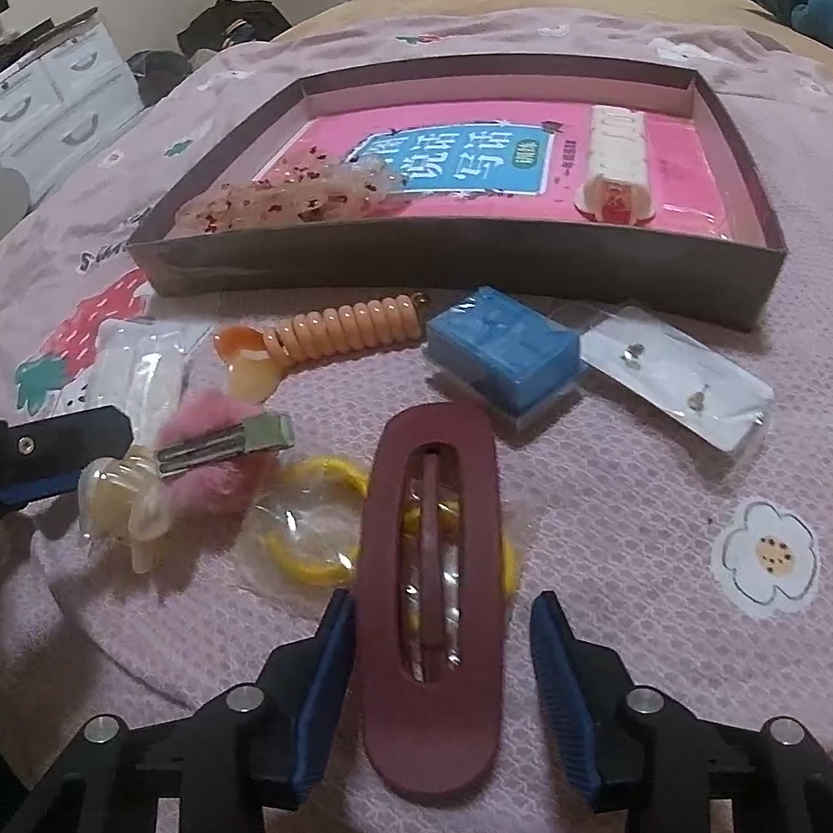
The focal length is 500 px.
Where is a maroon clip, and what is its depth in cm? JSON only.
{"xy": [433, 729], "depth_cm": 9.6}
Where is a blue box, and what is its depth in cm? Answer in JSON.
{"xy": [491, 342], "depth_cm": 14.2}
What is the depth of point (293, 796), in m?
0.063
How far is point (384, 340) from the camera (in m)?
0.173
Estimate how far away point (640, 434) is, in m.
0.142
